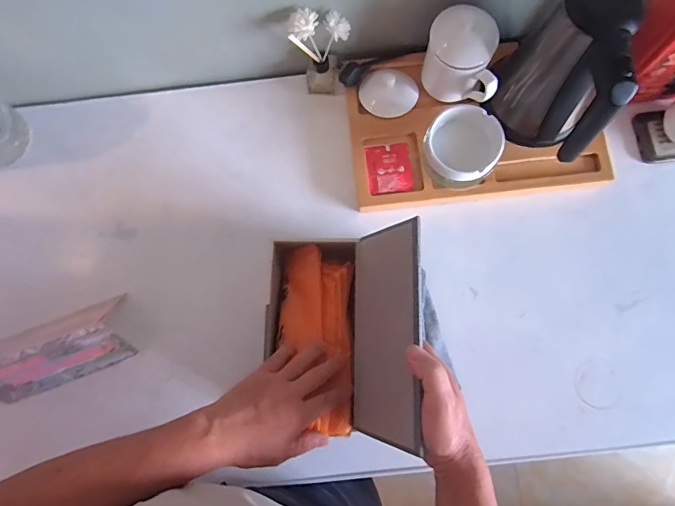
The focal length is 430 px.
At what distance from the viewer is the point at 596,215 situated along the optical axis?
629 mm

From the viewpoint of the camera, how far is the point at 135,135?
2.229 ft

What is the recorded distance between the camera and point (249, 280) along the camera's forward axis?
63.6 cm

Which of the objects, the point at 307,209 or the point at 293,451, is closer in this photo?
the point at 293,451

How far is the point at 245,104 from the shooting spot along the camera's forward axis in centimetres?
68.8

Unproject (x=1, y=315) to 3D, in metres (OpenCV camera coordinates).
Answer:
(-0.492, 0.091, 0.624)

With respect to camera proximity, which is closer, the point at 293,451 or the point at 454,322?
the point at 293,451

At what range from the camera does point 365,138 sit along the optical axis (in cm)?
64.7

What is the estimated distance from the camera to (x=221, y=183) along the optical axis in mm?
665

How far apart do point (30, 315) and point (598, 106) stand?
2.600 ft

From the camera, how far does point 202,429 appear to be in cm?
42.3

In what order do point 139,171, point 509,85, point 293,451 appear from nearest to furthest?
1. point 293,451
2. point 509,85
3. point 139,171

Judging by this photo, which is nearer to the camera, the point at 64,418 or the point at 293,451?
the point at 293,451

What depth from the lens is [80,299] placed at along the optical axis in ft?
2.045

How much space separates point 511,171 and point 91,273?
637mm

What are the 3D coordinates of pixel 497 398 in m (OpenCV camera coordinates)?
(0.222, 0.202, 0.592)

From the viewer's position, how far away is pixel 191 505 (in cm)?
34.9

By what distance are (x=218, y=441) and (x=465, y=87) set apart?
547 mm

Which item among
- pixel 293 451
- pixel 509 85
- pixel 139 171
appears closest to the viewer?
pixel 293 451

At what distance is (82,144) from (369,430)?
609 millimetres

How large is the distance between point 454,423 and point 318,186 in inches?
15.40

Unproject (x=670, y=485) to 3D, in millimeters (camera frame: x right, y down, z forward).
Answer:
(968, 677, 1238)

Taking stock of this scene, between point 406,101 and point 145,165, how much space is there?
0.418 m
